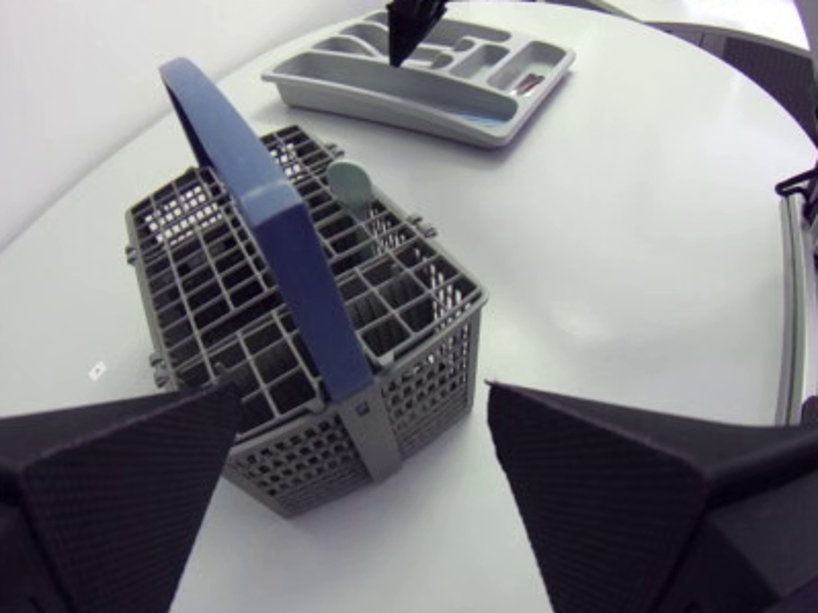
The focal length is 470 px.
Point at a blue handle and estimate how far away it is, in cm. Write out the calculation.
Position in the image: (228, 146)
Endpoints: (253, 233), (305, 203)
Size in the image = √((305 - 253)² + (233 - 203)²) = 60 px
Actual size ≈ 1.7 cm
Distance from the camera = focal length × actual size / size in the image = 470 × 1.7 / 60 = 13.3 cm
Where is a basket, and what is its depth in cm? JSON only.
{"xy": [314, 308], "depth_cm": 15.1}
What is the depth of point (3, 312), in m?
0.451
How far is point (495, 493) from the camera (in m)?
0.250
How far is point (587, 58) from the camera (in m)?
0.611
